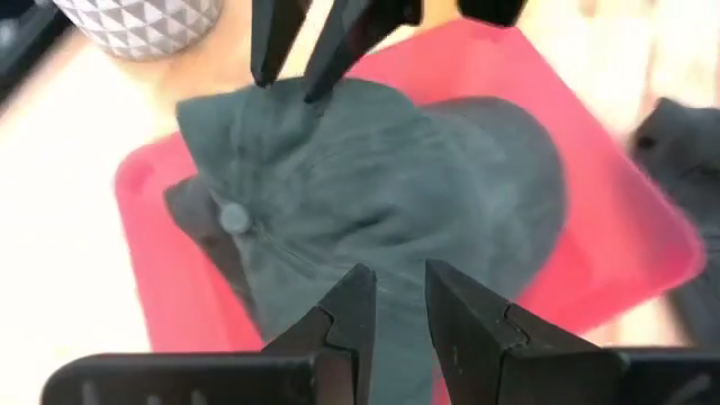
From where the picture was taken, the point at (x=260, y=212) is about 17.1 centimetres away.
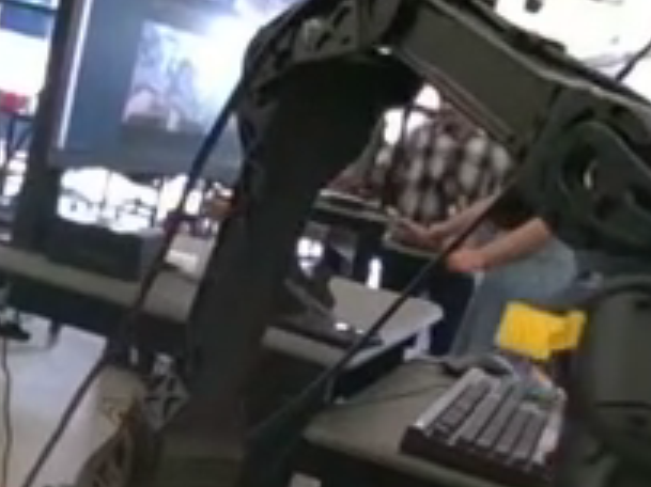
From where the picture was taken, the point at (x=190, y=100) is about 132.6 centimetres away.
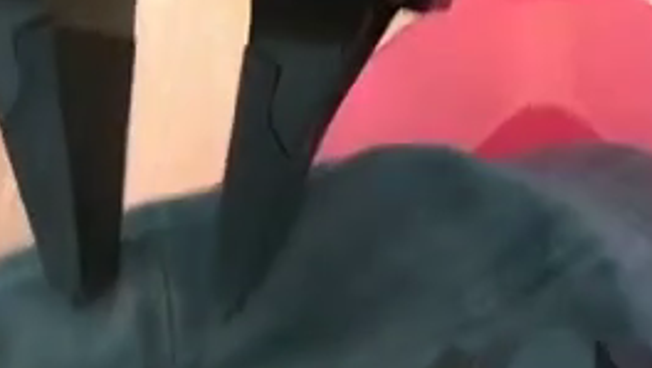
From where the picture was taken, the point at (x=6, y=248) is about 30.7 centimetres away.
